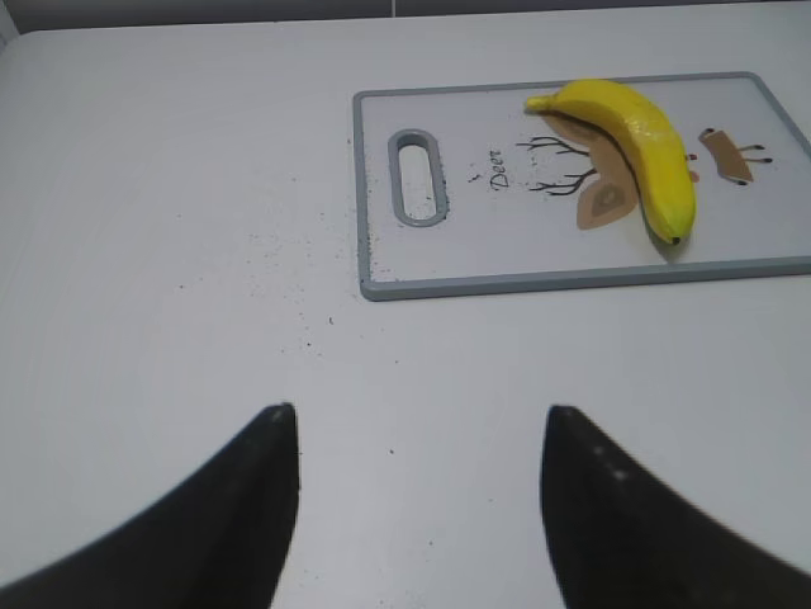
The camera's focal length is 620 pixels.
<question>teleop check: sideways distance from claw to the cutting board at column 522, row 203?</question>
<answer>That's 7.9 centimetres right.</answer>
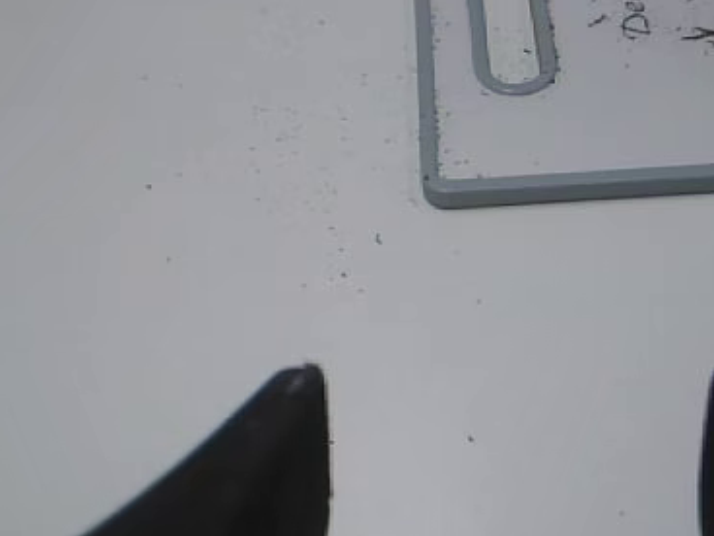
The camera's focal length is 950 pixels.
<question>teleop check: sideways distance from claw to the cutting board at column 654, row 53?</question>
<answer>That's 7.1 centimetres right.</answer>
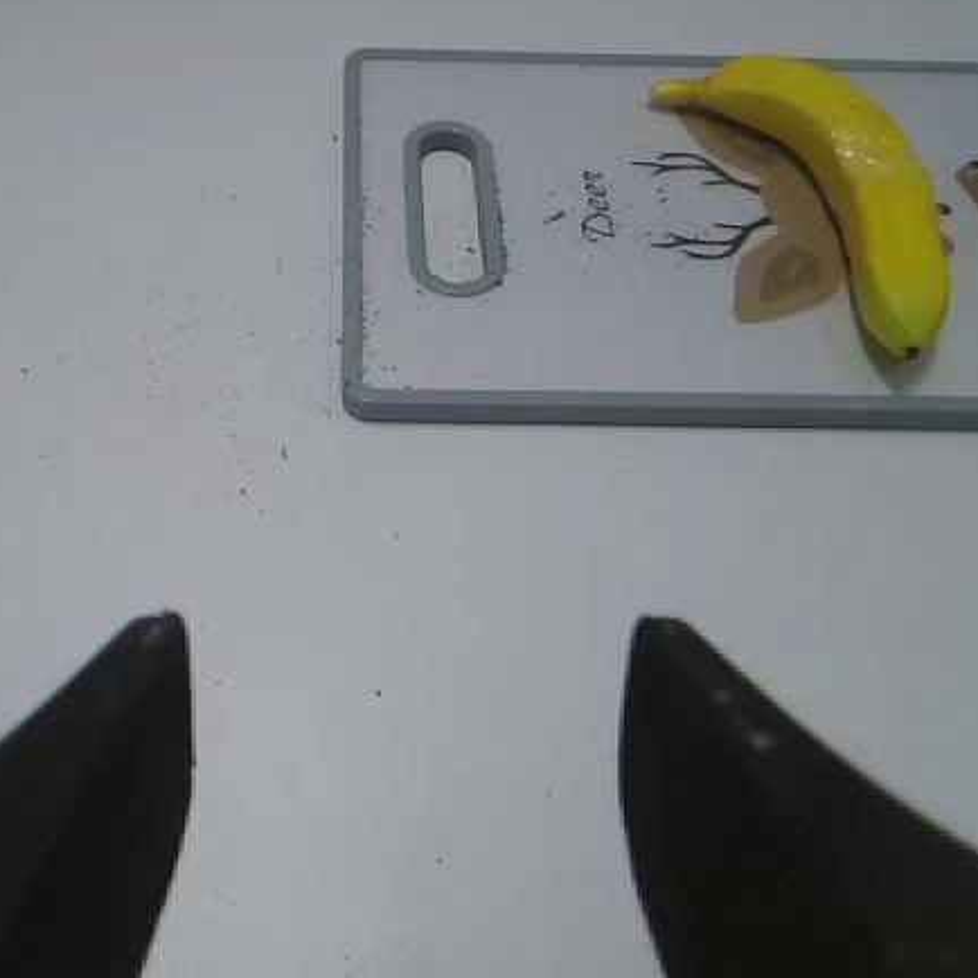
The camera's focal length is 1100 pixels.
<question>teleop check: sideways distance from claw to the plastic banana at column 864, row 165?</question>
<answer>That's 19.0 centimetres right.</answer>
